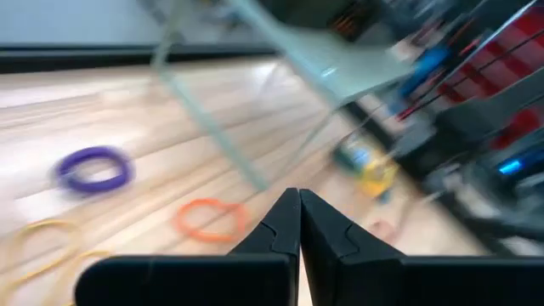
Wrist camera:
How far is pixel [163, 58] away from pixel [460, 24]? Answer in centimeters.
It's about 366.3 cm.
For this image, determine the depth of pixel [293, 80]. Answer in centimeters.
Maybe 55.6 cm.
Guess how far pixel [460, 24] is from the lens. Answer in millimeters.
2991 mm, roughly.
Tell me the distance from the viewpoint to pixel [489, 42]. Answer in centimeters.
Looks like 290.8 cm.
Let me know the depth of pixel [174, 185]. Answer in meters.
0.270 m or so.
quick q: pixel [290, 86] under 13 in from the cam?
No.
